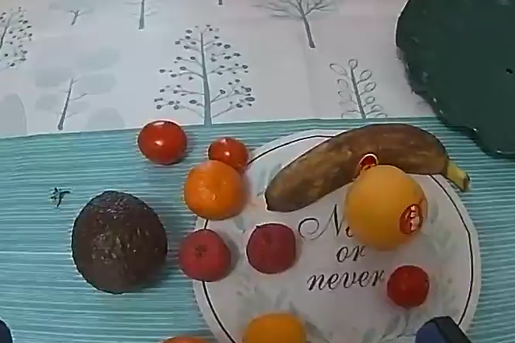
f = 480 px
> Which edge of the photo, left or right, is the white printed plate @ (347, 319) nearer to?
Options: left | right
right
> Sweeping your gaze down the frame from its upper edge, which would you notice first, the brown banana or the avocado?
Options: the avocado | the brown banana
the brown banana
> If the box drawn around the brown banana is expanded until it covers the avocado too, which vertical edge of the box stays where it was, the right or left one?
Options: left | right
right
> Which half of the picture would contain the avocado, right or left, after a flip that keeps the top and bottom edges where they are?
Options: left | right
right
